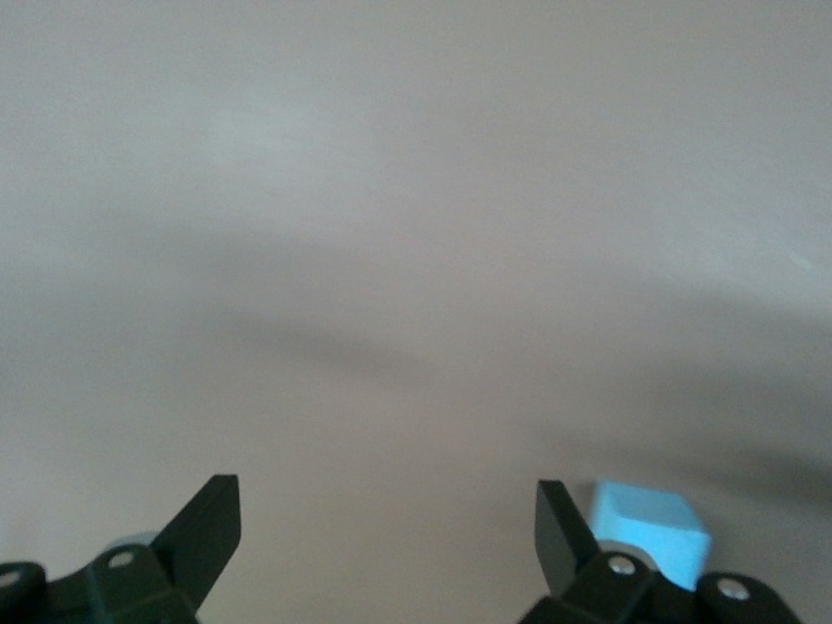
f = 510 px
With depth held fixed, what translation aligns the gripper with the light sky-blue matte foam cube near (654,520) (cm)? right by 17.0 centimeters / down by 9.1 centimeters
